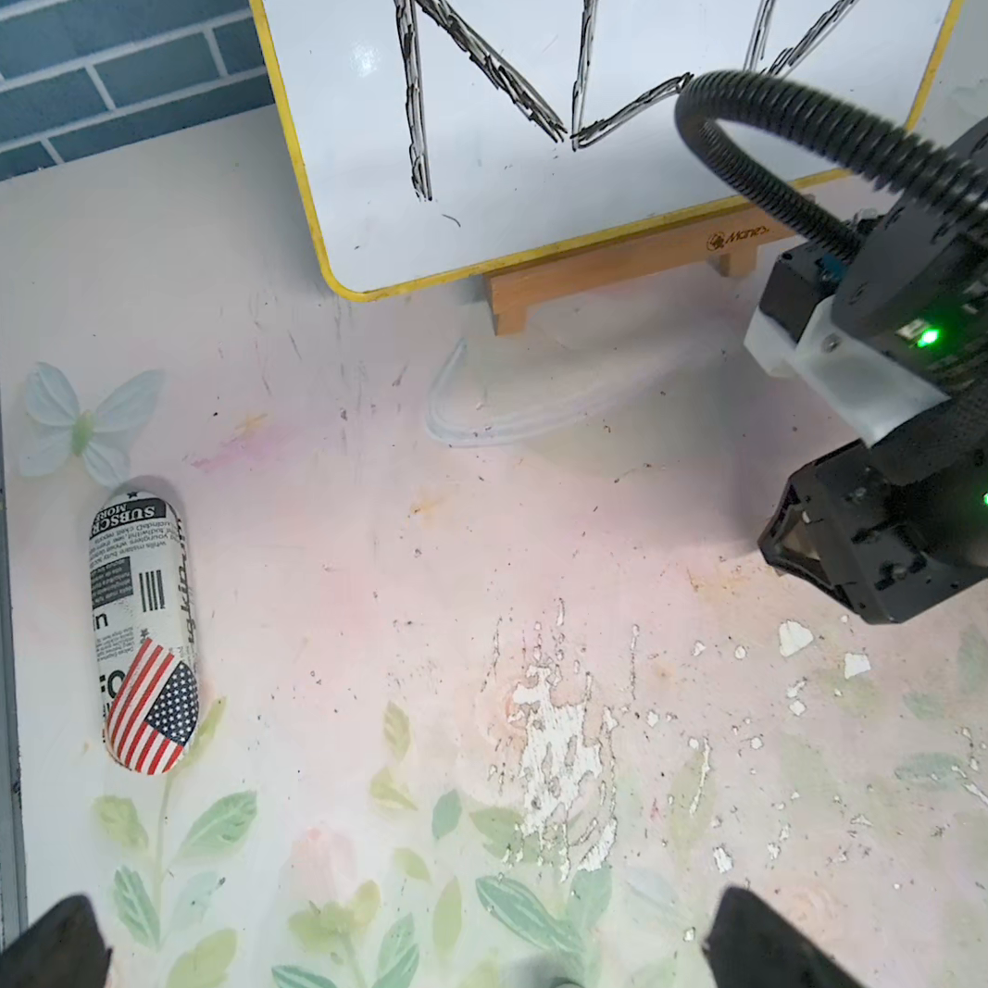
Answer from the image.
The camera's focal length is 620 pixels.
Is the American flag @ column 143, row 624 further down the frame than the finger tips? no
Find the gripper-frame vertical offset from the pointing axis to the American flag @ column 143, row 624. down: 11.8 cm
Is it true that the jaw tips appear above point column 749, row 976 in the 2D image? yes
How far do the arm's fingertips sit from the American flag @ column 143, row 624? 31.5 cm
